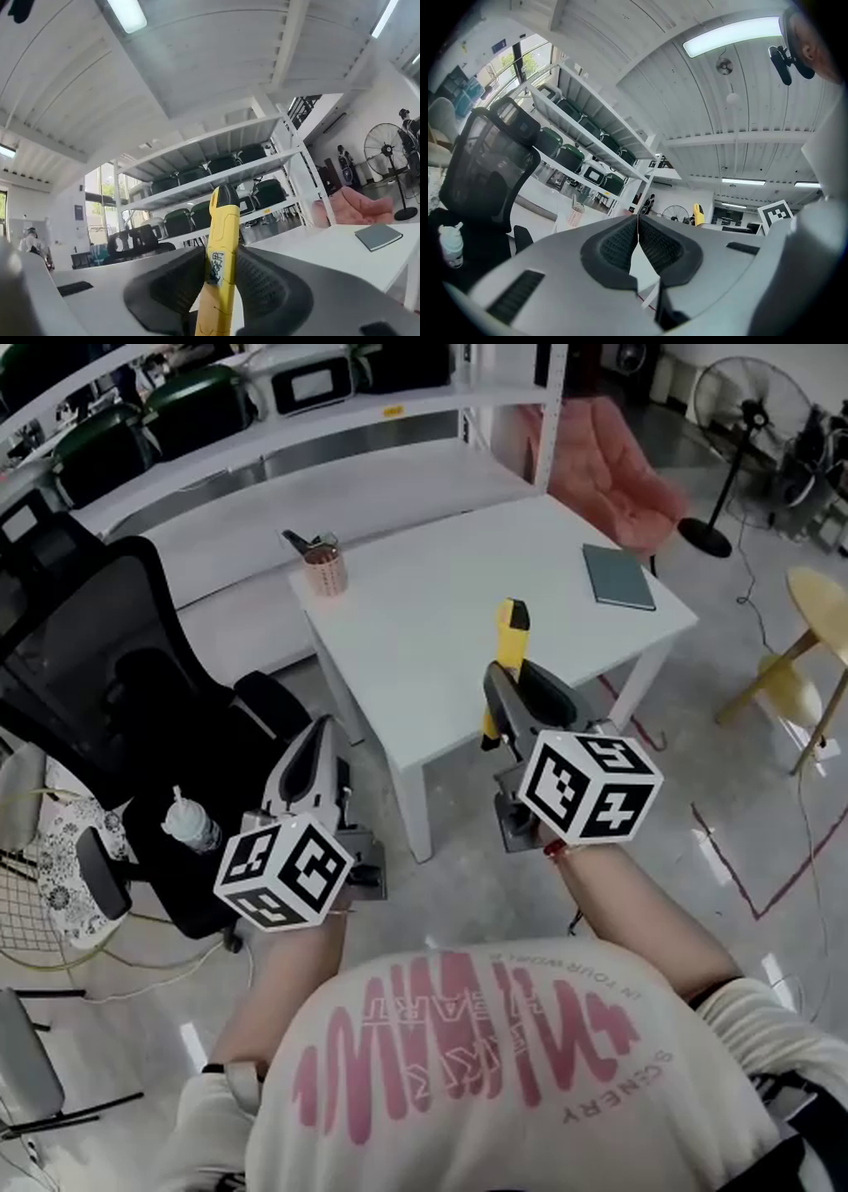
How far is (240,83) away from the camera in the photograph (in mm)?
2138

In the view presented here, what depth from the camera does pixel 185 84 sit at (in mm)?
1924

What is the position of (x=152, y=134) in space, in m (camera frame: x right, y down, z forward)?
(-1.034, -0.618, 2.308)

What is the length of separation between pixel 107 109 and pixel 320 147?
22.767ft

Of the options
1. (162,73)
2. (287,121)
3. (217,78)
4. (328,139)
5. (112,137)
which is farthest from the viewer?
(328,139)

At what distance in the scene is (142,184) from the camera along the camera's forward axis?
148.3 centimetres

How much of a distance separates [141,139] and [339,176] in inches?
252.55

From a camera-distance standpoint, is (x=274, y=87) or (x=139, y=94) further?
(x=274, y=87)

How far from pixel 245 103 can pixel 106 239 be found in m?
5.94

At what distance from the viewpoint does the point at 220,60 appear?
1671 mm

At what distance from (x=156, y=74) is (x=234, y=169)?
168.0 cm

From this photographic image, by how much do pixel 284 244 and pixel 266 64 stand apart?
2.63 metres

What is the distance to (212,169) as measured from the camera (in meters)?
1.39

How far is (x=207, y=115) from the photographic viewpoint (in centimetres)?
229.0

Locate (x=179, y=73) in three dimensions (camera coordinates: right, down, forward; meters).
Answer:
(-0.446, -1.362, 1.725)

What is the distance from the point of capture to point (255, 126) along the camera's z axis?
4.795ft

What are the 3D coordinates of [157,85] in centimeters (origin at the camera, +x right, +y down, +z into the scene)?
(-77.8, -122.3, 178.9)

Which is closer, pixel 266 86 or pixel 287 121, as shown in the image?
pixel 287 121

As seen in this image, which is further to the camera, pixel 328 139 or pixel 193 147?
pixel 328 139

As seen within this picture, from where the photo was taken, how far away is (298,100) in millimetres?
4532

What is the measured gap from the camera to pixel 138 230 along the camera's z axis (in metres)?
0.83

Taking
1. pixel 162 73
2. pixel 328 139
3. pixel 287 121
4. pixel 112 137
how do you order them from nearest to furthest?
pixel 287 121, pixel 162 73, pixel 112 137, pixel 328 139

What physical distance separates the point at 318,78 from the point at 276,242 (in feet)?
11.19
